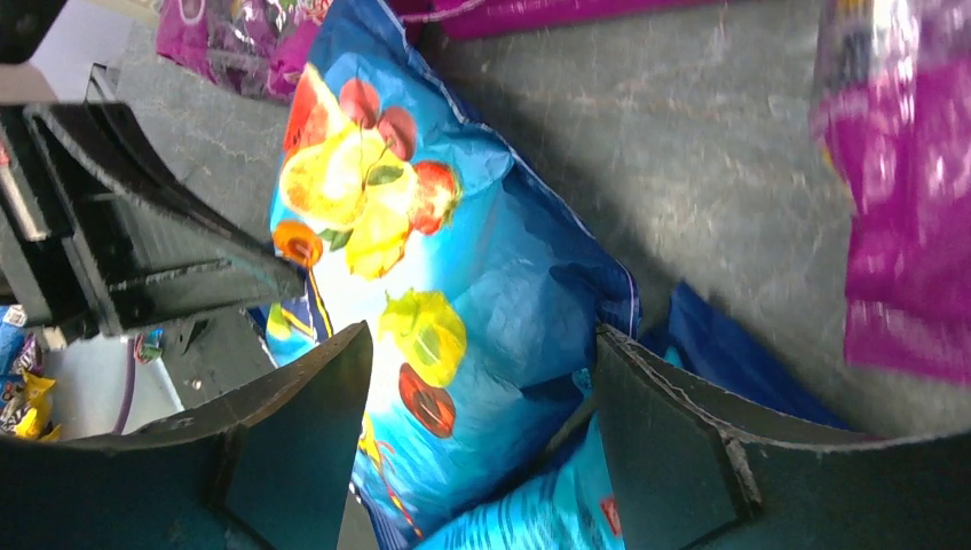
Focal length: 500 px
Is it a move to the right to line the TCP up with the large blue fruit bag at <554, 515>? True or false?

True.

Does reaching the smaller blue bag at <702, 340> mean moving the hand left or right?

right

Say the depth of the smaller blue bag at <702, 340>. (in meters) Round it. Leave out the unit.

0.14

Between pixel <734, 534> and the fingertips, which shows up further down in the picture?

Pixel <734, 534>.

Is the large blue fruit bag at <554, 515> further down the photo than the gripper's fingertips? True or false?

True.

